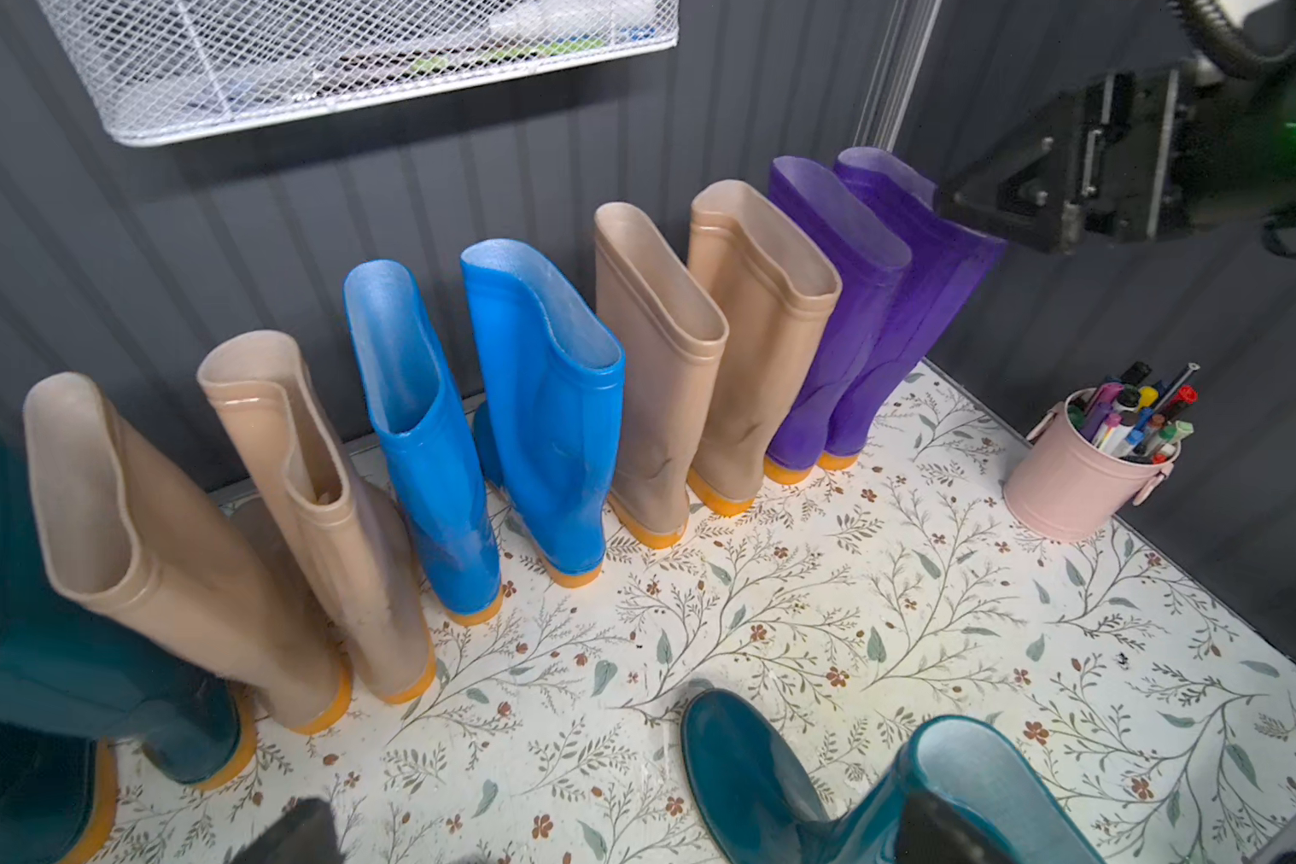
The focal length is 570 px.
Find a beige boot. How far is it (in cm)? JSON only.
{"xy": [148, 556], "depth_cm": 27.6}
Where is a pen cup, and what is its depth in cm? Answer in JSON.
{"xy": [1070, 485], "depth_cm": 55.2}
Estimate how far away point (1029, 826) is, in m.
0.201
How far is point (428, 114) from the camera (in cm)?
51.0
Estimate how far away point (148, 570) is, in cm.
27.6
